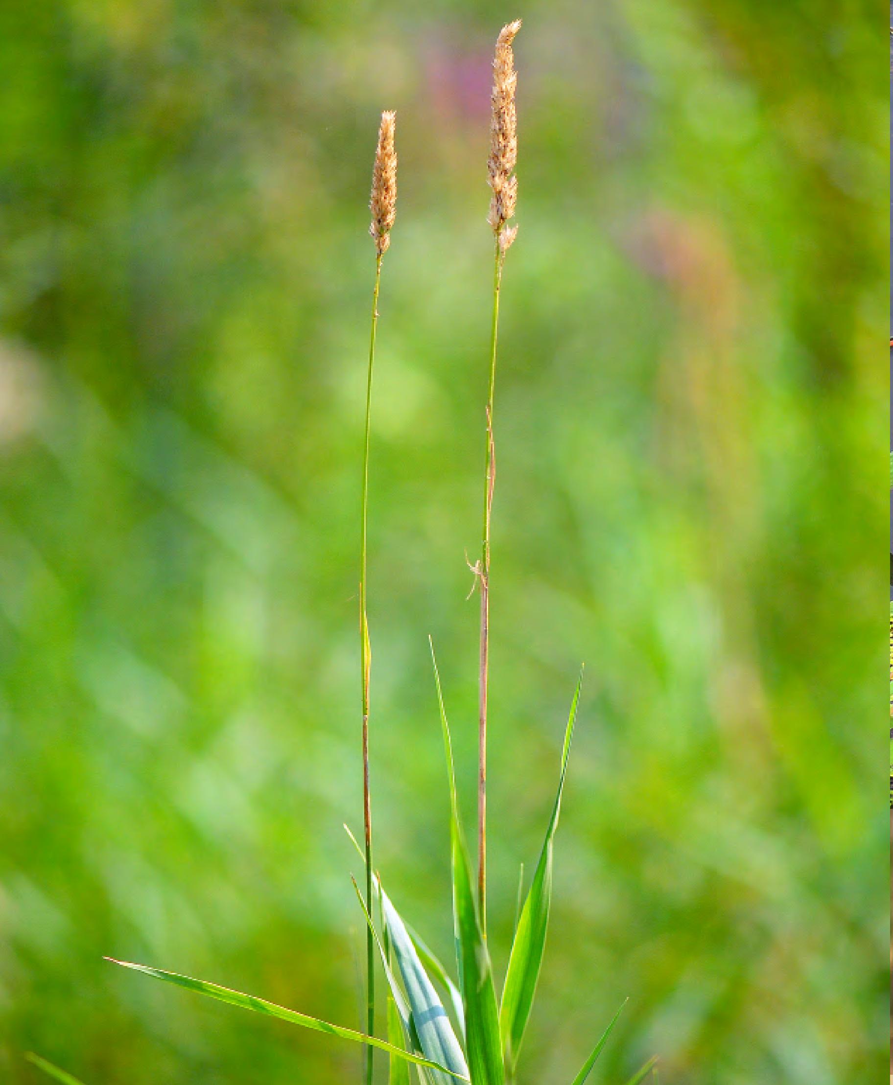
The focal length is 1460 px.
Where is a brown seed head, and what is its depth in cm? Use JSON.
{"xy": [503, 138], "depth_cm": 42.8}
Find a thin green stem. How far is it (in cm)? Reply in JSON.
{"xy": [483, 615], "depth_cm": 43.5}
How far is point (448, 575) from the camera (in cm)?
50.1
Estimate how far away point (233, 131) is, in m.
0.490
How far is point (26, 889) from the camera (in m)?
0.474
